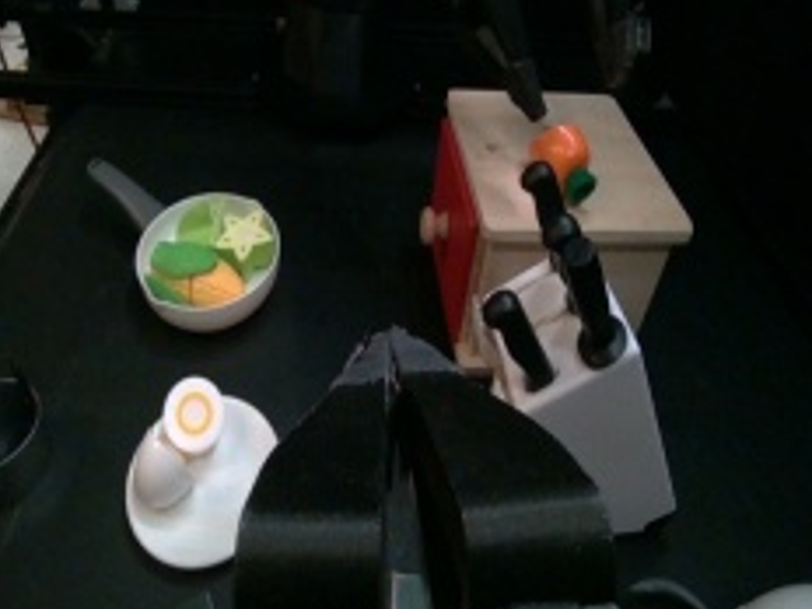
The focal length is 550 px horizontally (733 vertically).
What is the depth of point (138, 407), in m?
0.435
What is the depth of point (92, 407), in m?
0.432
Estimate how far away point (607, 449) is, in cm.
34.6
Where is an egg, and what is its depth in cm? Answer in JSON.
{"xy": [190, 449], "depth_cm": 35.7}
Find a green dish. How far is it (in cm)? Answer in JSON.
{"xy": [208, 253], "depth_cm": 50.2}
